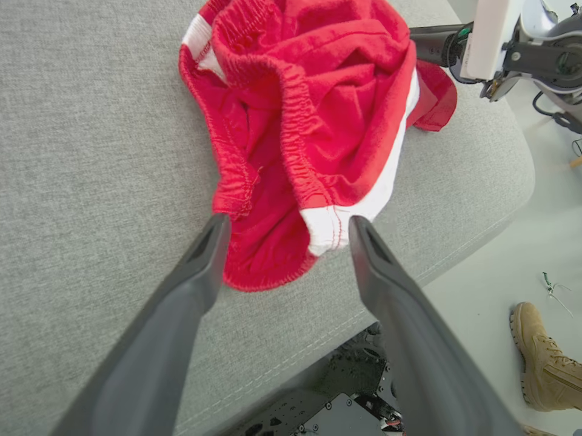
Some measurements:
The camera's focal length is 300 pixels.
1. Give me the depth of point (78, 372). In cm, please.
12.1 cm
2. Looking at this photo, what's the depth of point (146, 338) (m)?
0.062 m
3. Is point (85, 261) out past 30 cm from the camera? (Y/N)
N
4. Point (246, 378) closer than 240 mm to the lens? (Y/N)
Y
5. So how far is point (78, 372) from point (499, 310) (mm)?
1021 mm
